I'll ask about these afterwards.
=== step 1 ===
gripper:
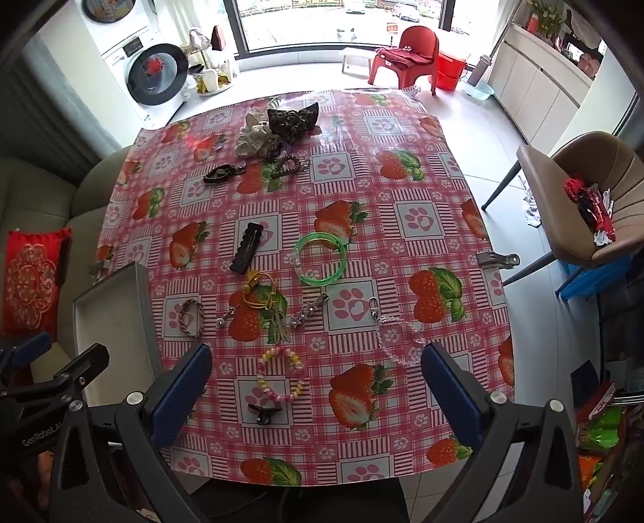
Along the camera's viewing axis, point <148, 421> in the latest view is 60 millimeters out.
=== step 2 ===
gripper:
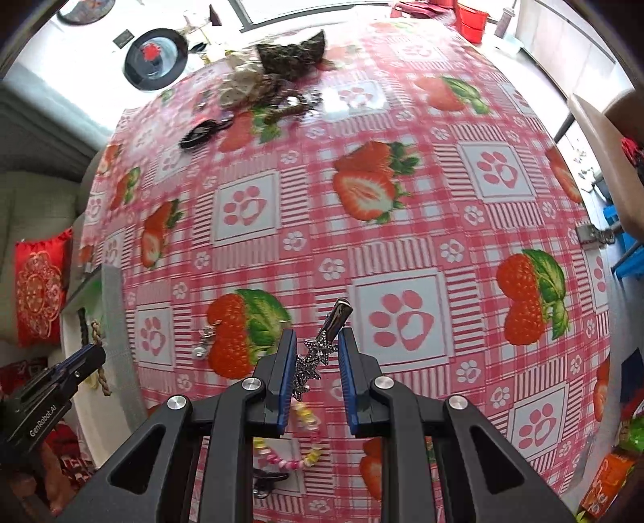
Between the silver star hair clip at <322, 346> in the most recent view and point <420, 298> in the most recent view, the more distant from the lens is point <420, 298> in the most recent view.
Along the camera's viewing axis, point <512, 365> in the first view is 272 millimeters out.
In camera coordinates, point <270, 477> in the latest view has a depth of 161 millimeters.
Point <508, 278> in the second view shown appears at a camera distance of 157 millimeters.
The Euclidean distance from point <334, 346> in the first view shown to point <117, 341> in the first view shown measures 377 millimeters.
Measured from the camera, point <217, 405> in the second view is 63 millimeters away.
